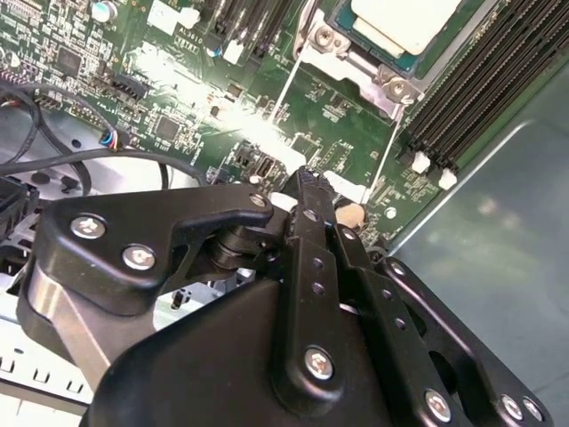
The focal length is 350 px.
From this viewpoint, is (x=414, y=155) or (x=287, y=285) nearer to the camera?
(x=287, y=285)

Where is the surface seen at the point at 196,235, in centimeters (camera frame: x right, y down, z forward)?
(-2.3, 0.6, 9.5)

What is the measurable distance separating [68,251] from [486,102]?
20.5 cm

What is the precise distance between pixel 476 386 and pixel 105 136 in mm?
197

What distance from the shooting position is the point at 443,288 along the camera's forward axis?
235 mm

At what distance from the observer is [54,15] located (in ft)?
0.56

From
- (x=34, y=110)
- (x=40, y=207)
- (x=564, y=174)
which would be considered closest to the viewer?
(x=564, y=174)

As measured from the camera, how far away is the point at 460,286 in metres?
0.24

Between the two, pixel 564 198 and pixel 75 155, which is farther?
pixel 75 155

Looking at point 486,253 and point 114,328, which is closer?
point 114,328

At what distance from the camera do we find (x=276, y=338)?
0.227ft

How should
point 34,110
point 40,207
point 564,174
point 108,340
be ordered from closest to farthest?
point 108,340, point 564,174, point 34,110, point 40,207

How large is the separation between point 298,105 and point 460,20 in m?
0.09

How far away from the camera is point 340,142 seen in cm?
20.5

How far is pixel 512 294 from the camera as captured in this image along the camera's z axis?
0.24 m

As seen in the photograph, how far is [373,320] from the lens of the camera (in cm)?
8.4

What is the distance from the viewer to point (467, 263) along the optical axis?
0.22 m

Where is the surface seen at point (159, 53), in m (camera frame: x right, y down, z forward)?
(-0.063, -0.081, 0.180)

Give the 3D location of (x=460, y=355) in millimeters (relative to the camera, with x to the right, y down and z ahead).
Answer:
(48, 39, 95)

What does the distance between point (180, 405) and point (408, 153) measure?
170 mm

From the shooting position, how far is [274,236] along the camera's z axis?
11.4 centimetres
